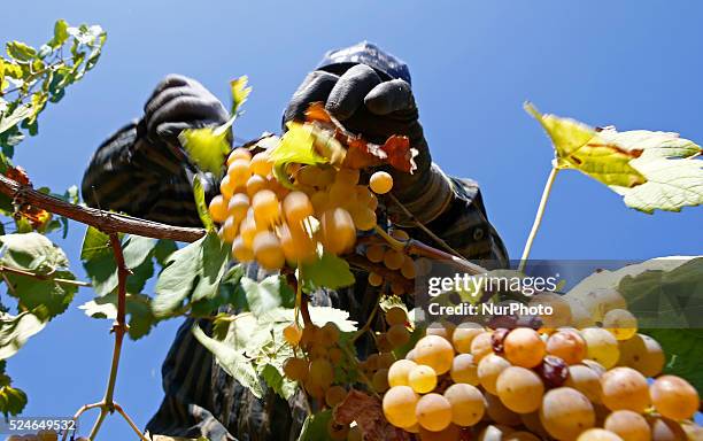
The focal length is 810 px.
Report the point-to-point distance between the black glove at (367, 109) and the green leaf at (588, 151). [centimeters] -> Approx. 30.7 cm
I'd like to know which is nearer the camera: the black glove at (367, 109) or the green leaf at (588, 151). -> The green leaf
